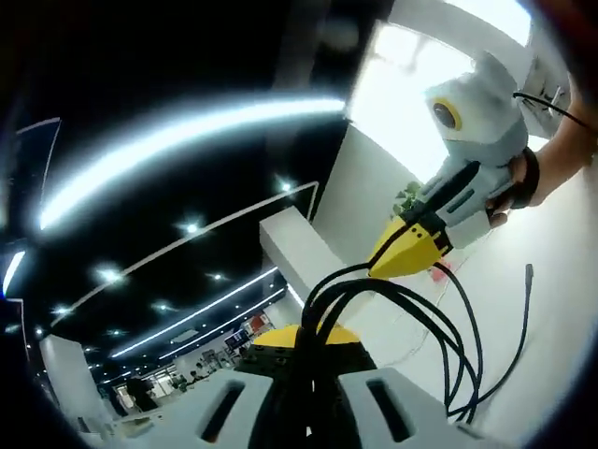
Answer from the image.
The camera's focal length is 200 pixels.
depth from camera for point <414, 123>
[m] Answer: The camera is 1.871 meters from point <414, 123>.
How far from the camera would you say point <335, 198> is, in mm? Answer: Close to 3687 millimeters.
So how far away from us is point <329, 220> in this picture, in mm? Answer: 4139 millimeters, roughly.
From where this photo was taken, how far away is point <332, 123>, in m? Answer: 2.745 meters.
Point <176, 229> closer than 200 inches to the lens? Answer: Yes
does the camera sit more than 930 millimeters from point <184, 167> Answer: Yes
